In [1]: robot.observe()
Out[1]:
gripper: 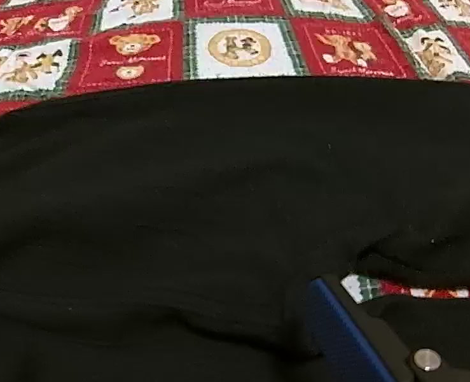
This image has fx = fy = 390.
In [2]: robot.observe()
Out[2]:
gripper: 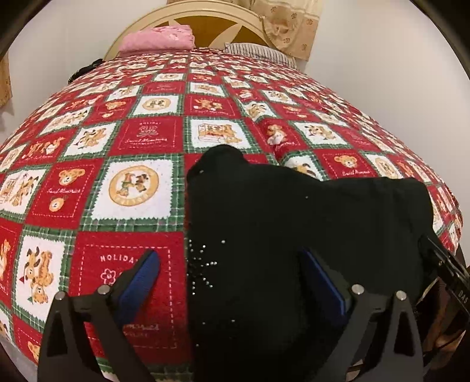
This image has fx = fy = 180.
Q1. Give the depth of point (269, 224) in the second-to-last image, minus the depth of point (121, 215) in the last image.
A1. 63 millimeters.

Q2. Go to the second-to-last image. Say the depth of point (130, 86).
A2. 258 millimeters.

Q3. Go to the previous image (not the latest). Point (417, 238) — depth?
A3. 177 millimeters.

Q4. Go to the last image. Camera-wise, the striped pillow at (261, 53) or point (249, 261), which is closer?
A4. Point (249, 261).

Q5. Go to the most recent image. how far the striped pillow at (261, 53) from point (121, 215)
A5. 1568 millimeters.

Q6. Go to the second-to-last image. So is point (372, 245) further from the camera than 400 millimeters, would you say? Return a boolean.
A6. False

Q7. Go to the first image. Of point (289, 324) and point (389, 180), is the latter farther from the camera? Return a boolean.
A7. True

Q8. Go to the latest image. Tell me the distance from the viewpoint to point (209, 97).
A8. 304 millimeters.

